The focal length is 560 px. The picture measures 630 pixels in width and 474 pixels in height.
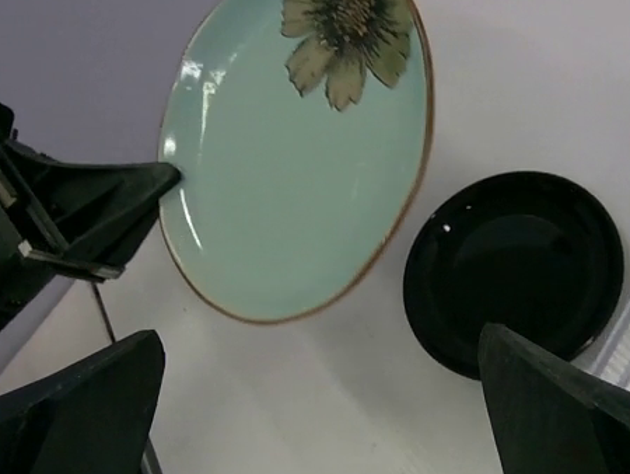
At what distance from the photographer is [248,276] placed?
0.283 meters

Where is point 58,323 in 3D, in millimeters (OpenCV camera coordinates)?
(-333, 112, 724)

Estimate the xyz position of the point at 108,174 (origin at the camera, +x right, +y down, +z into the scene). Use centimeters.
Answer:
(-13.0, -3.9, 35.7)

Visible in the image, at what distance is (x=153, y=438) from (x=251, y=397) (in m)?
0.127

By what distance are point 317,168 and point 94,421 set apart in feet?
0.585

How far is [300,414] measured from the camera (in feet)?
1.437

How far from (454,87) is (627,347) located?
0.852 feet

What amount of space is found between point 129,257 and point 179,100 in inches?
4.36

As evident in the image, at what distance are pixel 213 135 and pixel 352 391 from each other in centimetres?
21.7

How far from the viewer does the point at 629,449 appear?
0.227ft

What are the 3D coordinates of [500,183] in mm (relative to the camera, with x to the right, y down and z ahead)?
(135, -39, 398)

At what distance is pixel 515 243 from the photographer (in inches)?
14.96

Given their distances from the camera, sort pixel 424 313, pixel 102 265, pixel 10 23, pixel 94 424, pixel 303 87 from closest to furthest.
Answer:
pixel 94 424 < pixel 303 87 < pixel 102 265 < pixel 424 313 < pixel 10 23

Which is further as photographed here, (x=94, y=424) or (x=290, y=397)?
(x=290, y=397)

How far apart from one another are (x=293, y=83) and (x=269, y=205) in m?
0.062

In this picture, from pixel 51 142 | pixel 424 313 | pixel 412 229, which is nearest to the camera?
pixel 424 313

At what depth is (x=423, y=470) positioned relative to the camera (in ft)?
1.176

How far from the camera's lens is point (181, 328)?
22.45 inches

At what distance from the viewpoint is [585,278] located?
0.339 m

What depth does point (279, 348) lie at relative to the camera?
1.572 ft

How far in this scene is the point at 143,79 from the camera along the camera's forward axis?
63.4 centimetres

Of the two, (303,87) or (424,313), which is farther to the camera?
(424,313)

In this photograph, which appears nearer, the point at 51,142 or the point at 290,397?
the point at 290,397
